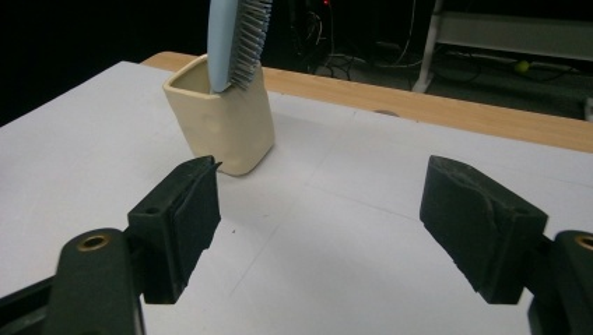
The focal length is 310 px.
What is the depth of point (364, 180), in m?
0.32
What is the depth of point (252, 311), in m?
0.24
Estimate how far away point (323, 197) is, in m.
0.31
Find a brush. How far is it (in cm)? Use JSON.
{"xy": [239, 17], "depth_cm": 21.3}
